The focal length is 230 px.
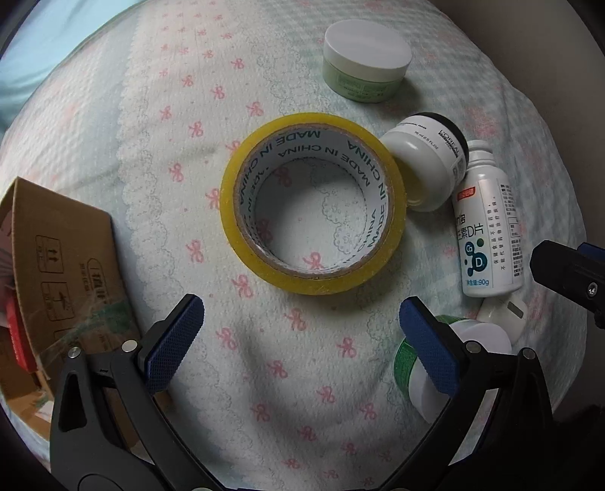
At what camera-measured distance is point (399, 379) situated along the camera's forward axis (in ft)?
0.40

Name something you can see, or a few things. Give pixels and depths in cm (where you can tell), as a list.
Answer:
- yellow tape roll [321, 281]: 10.5 cm
- white bottle [488, 227]: 11.0 cm
- pale green jar [367, 64]: 12.2 cm
- cardboard box [64, 272]
- black lid [452, 127]: 10.7 cm

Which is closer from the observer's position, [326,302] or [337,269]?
[337,269]

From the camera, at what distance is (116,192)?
14.5 cm

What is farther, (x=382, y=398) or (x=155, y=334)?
(x=382, y=398)

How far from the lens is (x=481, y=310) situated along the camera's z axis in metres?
0.13

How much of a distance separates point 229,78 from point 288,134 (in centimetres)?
10.4

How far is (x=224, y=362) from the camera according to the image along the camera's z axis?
0.427 feet

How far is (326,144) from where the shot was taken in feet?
0.43

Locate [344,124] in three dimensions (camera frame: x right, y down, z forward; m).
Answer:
(0.022, -0.058, 0.115)

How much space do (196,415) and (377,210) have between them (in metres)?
0.20

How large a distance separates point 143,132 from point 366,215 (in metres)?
0.19

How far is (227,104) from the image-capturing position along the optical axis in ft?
0.51

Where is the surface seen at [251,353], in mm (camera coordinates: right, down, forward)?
(-33, 79, 132)

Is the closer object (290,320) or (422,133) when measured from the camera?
(422,133)

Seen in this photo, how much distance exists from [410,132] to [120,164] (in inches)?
8.46

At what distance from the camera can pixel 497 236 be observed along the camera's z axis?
0.347 ft

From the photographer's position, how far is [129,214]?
143 mm
